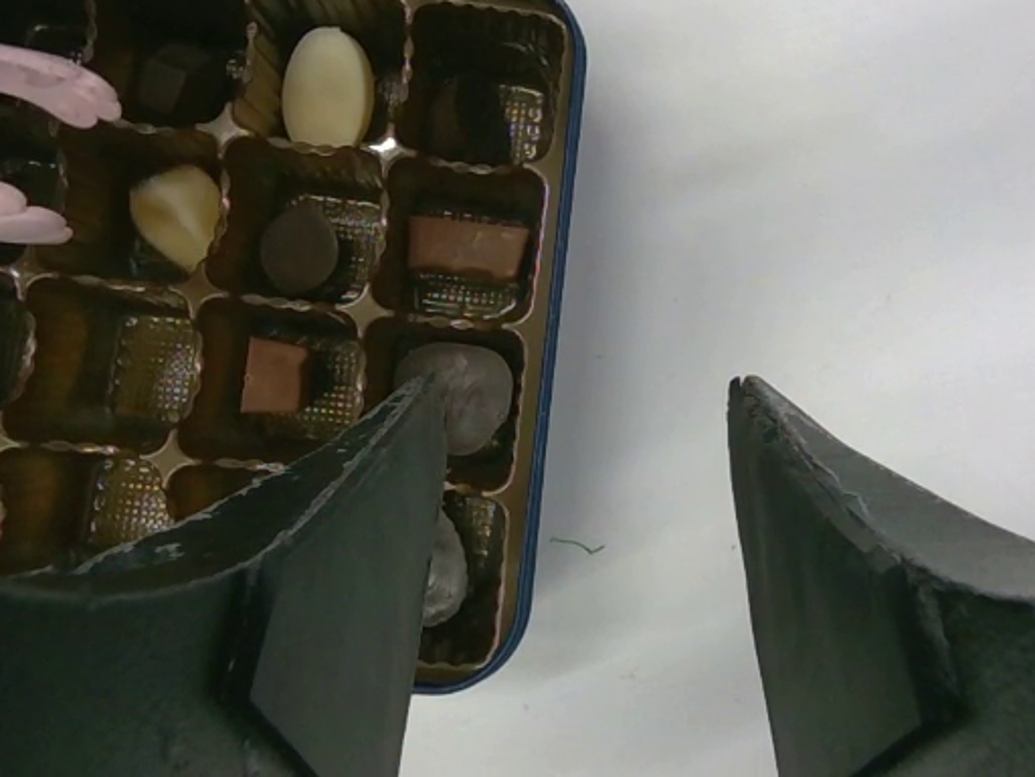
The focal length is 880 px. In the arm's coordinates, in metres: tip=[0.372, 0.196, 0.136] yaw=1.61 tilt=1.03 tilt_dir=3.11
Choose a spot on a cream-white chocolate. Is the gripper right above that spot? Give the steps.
Cream-white chocolate: pixel (328, 77)
Going straight down, the gripper lands at: (557, 399)
Error right in the image ≈ -0.064 m
Error up in the image ≈ 0.092 m
Image right, in the arm's axes = (cos(yaw), sin(yaw)) = (cos(1.61), sin(1.61)) = (-0.039, 0.999)
Image up, in the arm's axes = (-sin(yaw), cos(yaw)) = (-0.999, -0.039)
Move = error right * image right + error up * image up = -0.064 * (-0.039, 0.999) + 0.092 * (-0.999, -0.039) = (-0.089, -0.068) m
New position = tip + move = (0.372, 0.196) + (-0.089, -0.068) = (0.283, 0.128) m
Length of the move = sqrt((-0.089)^2 + (-0.068)^2) = 0.112 m
Lined up (within 0.02 m)? 0.112 >= 0.02, so no
